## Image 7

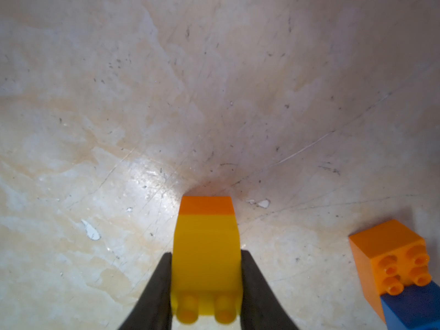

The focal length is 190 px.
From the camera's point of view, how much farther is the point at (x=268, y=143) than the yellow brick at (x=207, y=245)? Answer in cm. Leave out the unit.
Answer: 2.3
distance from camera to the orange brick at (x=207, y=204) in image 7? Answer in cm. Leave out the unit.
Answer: 10.8
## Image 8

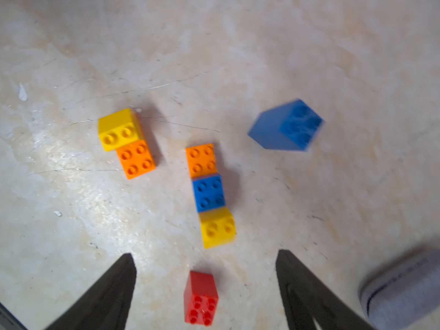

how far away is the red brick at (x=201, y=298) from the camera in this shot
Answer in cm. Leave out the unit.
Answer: 20.8
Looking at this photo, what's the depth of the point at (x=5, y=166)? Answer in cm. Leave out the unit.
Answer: 18.0
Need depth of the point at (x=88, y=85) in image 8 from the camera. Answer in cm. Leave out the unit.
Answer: 19.3
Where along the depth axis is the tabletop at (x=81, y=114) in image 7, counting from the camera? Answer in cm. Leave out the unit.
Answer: 9.5
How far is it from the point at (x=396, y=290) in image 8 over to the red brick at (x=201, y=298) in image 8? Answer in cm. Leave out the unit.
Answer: 27.6
